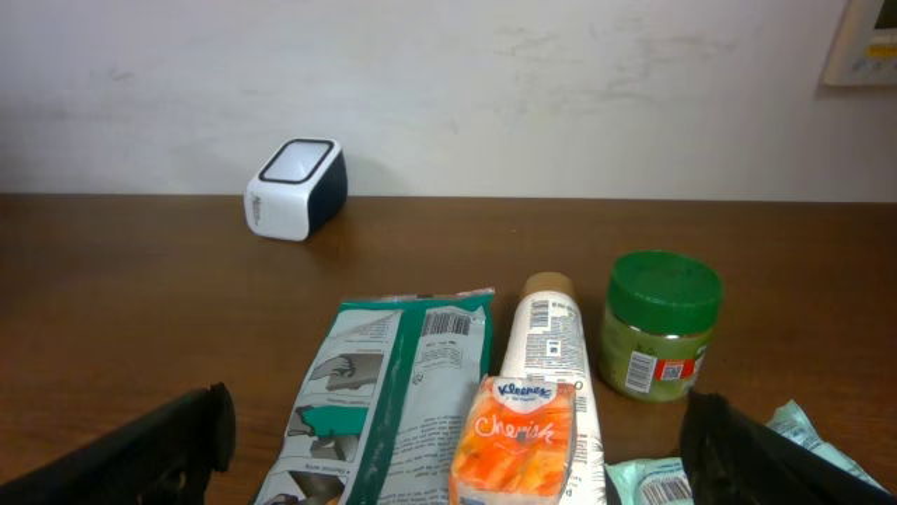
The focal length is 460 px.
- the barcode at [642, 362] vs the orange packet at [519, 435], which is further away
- The barcode, by depth.
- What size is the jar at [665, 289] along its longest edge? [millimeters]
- 100 mm end to end.
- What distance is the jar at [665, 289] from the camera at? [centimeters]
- It's about 27.6 cm away.
